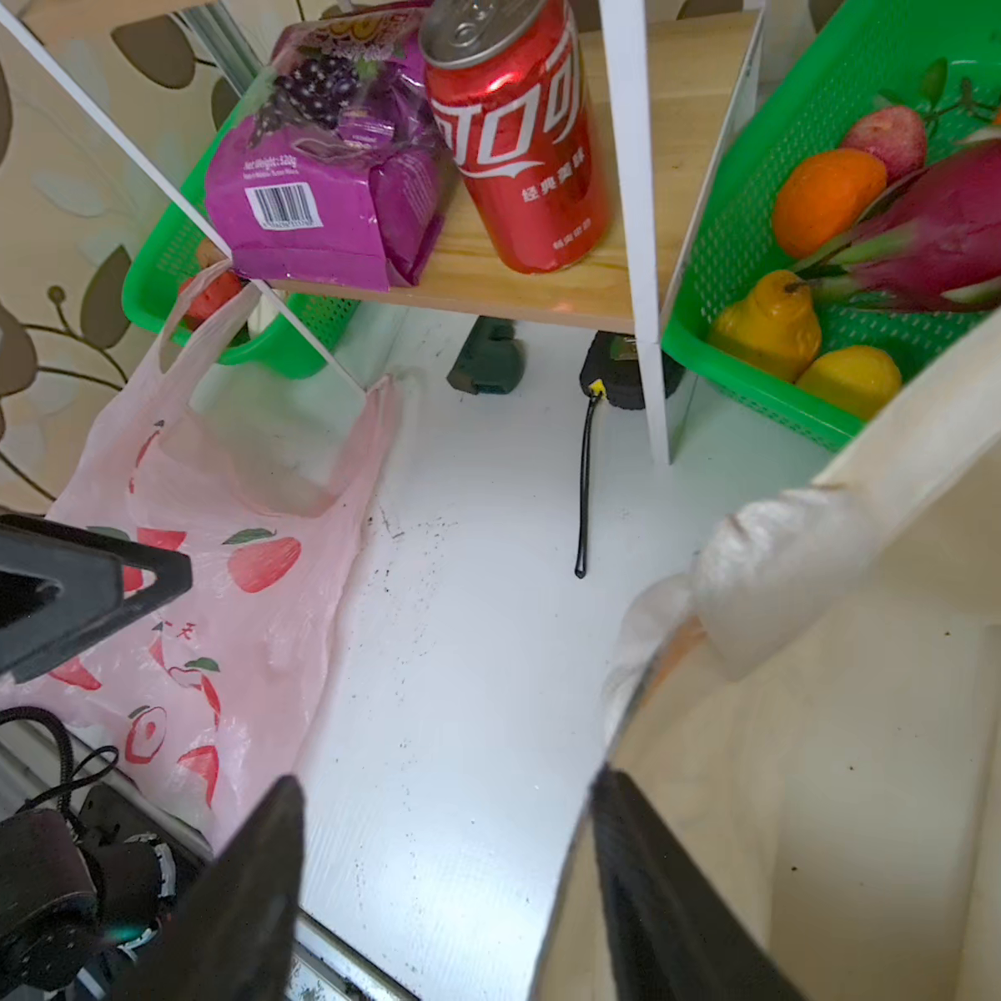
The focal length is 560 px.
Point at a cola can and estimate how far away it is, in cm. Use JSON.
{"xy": [524, 130], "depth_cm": 22.9}
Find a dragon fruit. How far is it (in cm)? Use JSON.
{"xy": [983, 218], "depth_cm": 31.3}
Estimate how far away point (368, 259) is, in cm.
31.9
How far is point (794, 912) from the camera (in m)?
0.30
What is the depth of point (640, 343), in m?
0.28
